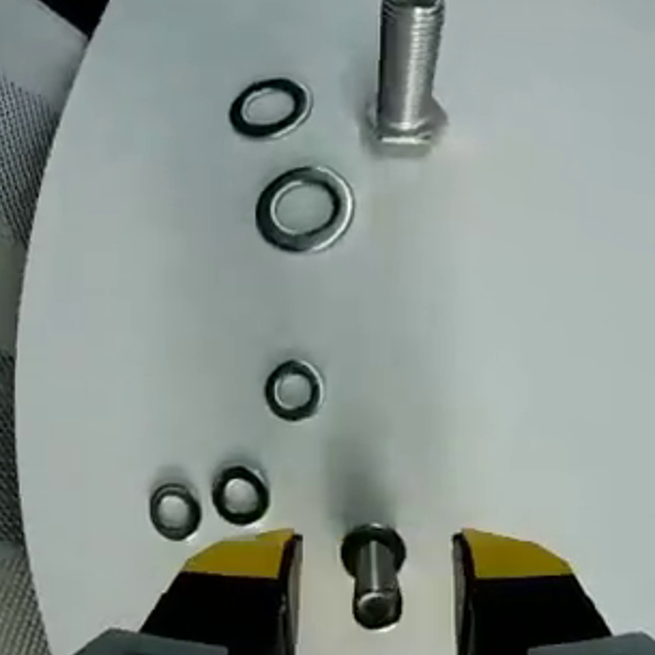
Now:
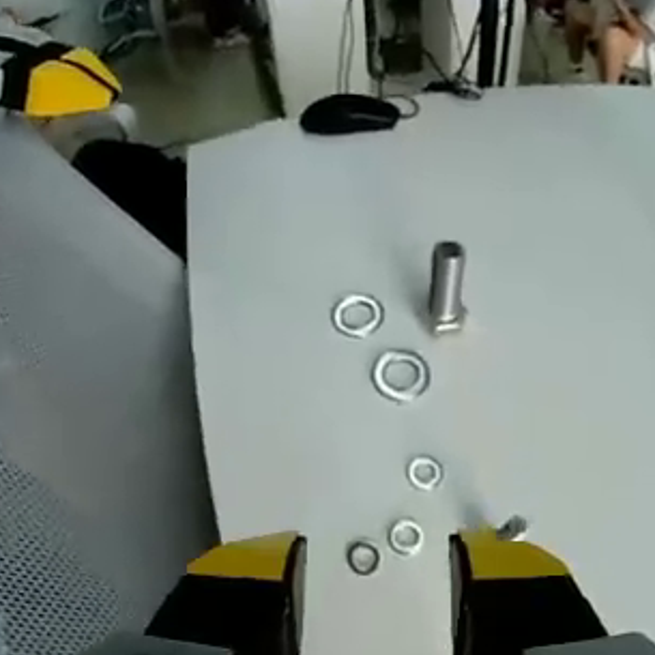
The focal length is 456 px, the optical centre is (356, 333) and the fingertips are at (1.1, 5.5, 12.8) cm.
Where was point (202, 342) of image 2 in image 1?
[67, 142]
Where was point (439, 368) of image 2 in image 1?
[370, 205]
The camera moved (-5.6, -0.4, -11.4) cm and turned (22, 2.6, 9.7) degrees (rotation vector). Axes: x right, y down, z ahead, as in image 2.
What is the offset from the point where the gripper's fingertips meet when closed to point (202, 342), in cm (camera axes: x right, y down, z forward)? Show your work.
In image 1: (67, 142)
Lens distortion: too large to triangulate
Depth by eye ≈ 31.4 cm
Right of the camera ≈ -11.0 cm
Down from the camera ≈ 0.6 cm
Offset = (right, down, depth) - fingertips = (-11.0, 0.6, 31.4) - (1.1, 5.5, 12.8) = (-12.1, -4.9, 18.6) cm
Would closing now pinch that exact spot? no
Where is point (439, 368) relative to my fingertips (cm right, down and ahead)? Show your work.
In image 1: (370, 205)
Lens distortion: small
Without the rotation = (370, 205) rotated by (-22, -2.6, -9.7) degrees = (343, 384)
Shift in x = 343 - 439 = -96 px
Pixels from centre = 343 - 356 = -13 px
Depth = (focal length * move right - pixels from centre * move ahead) / shift = (456 * (-5.6) - (-13) * (-11.4)) / (-96) = (-2553.6 - 148.2) / (-96) = -2701.8 / (-96) = 28.1 cm
Right of the camera = (x - centre x) * depth / focal length = (439 - 356) * 28.1 / 456 = 5.1 cm
Down from the camera = (y - centre y) * depth / focal length = (368 - 333) * 28.1 / 456 = 2.2 cm
Offset = (right, down, depth) - fingertips = (5.1, 2.2, 28.1) - (1.1, 5.5, 12.8) = (4.0, -3.3, 15.3) cm
Would closing now pinch that exact spot? no
